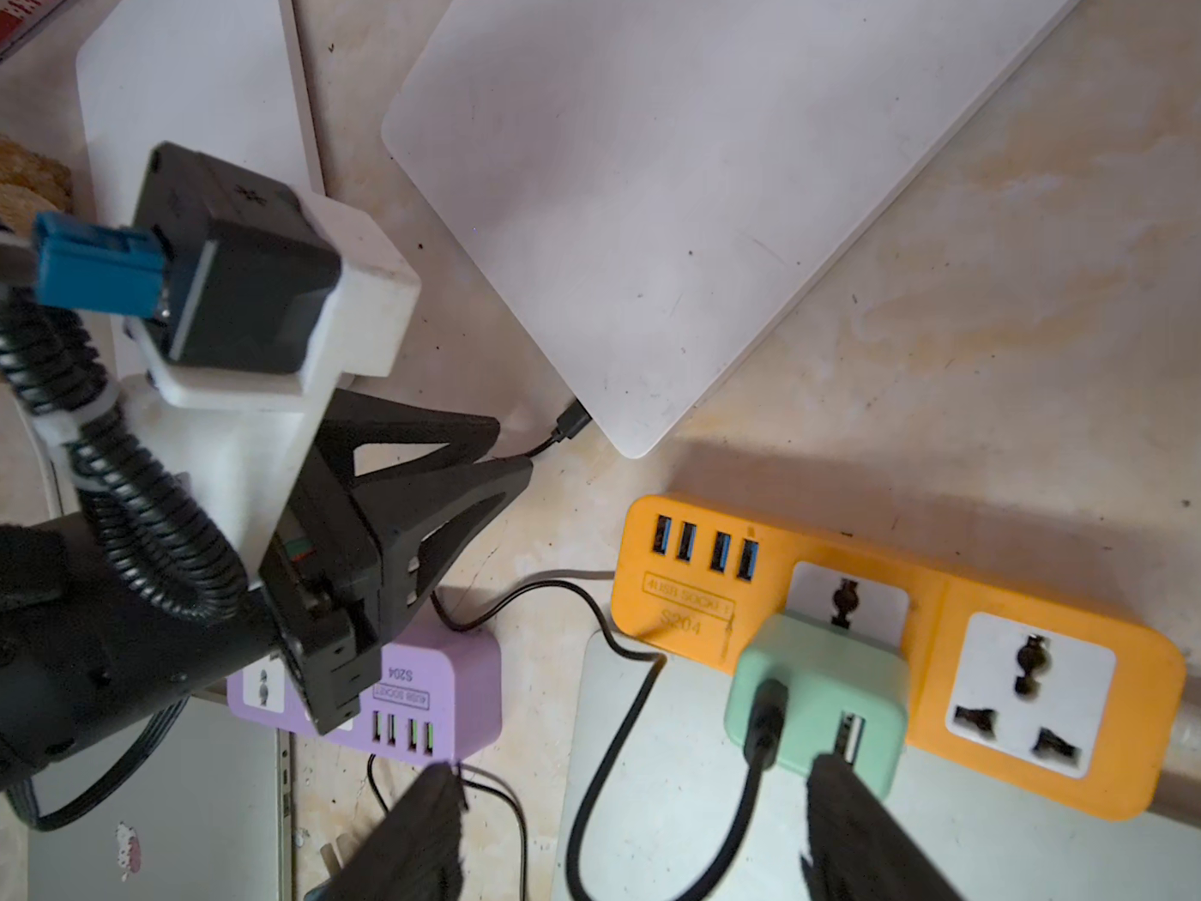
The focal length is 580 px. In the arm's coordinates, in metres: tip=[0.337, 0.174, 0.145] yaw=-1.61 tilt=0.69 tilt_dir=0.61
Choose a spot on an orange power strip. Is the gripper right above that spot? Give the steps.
Orange power strip: at (1044, 690)
Spot straight below the gripper: (728, 711)
Offset right in the image ~ 0.074 m
Offset up in the image ~ 0.003 m
Image right, in the arm's axes = (cos(yaw), sin(yaw)) = (cos(-1.61), sin(-1.61)) = (-0.039, -0.999)
Image up, in the arm's axes = (-sin(yaw), cos(yaw)) = (0.999, -0.039)
Move = offset right * image right + offset up * image up = 0.074 * (-0.039, -0.999) + 0.003 * (0.999, -0.039) = (0.000, -0.074) m
Target = tip + move = (0.337, 0.174) + (0.000, -0.074) = (0.337, 0.100) m
Length of the move = sqrt(0.000**2 + (-0.074)**2) = 0.074 m
Lined up (within 0.02 m)? 0.074 >= 0.02, so no
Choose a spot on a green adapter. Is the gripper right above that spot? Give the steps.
Green adapter: at (822, 705)
Spot straight below the gripper: (728, 711)
Offset right in the image ~ 0.023 m
Offset up in the image ~ 0.004 m
Image right, in the arm's axes = (cos(yaw), sin(yaw)) = (cos(-1.61), sin(-1.61)) = (-0.039, -0.999)
Image up, in the arm's axes = (-sin(yaw), cos(yaw)) = (0.999, -0.039)
Move = offset right * image right + offset up * image up = 0.023 * (-0.039, -0.999) + 0.004 * (0.999, -0.039) = (0.003, -0.023) m
Target = tip + move = (0.337, 0.174) + (0.003, -0.023) = (0.340, 0.151) m
Length of the move = sqrt(0.003**2 + (-0.023)**2) = 0.023 m
Lined up (within 0.02 m)? 0.023 >= 0.02, so no
